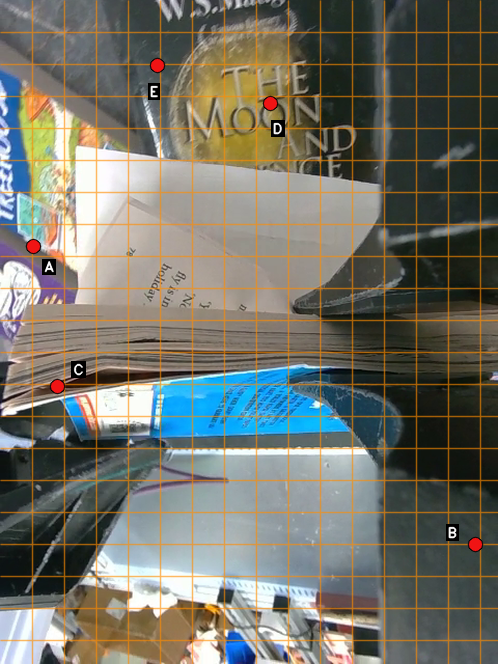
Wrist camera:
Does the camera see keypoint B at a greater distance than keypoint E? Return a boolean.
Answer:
false
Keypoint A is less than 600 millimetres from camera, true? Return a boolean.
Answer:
true
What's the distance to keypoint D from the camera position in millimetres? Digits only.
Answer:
241
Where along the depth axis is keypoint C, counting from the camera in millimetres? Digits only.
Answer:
97
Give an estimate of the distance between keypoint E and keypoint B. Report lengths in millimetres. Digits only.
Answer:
276
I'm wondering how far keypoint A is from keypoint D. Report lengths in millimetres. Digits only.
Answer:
243
